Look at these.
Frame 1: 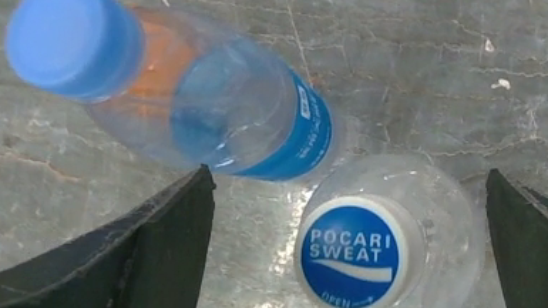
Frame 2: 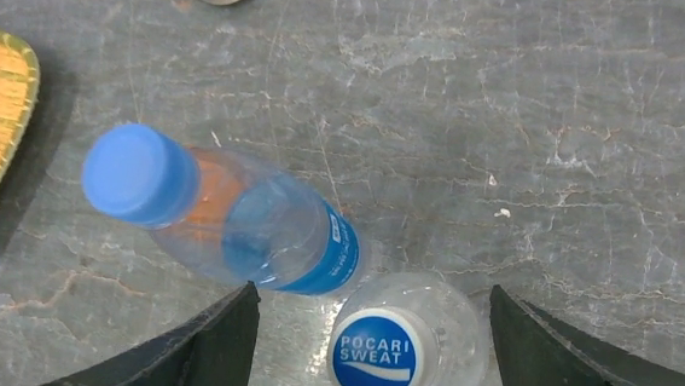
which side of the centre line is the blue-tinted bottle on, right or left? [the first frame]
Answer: left
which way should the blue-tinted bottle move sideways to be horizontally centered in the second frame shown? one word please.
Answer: right
